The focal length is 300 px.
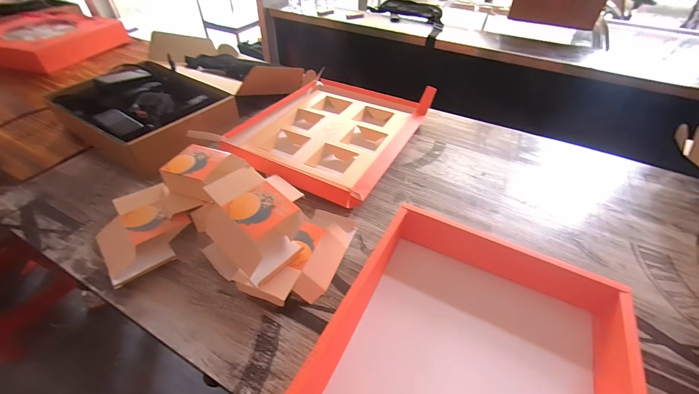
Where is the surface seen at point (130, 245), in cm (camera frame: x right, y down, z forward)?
(-34.0, 7.6, 46.3)

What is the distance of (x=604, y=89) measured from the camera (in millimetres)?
900

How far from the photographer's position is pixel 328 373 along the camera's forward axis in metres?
0.36

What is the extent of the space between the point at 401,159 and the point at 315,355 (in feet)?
1.53

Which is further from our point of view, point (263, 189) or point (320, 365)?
point (263, 189)

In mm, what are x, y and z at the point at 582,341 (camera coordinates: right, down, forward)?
(330, 205, 424)

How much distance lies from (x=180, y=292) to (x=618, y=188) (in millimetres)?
841

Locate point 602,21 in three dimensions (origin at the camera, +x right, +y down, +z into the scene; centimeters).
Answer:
(95.8, -66.1, 113.1)

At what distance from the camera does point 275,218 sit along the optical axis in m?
0.45

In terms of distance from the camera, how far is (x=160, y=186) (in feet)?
1.85

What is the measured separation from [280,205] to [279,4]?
1.21 meters

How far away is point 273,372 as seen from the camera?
0.37m

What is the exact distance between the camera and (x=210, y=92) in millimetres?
736

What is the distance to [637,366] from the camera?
330 millimetres

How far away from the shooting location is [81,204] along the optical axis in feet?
1.81

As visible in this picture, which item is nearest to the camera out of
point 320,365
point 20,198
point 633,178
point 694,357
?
point 320,365

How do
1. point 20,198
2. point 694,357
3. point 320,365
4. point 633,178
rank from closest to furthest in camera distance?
point 320,365
point 694,357
point 20,198
point 633,178

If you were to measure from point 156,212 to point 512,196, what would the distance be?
2.182 ft

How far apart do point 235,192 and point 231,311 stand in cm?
17.5

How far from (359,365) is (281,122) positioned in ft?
1.86

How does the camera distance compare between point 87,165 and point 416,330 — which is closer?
point 416,330

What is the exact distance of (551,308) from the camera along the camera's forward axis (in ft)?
1.47
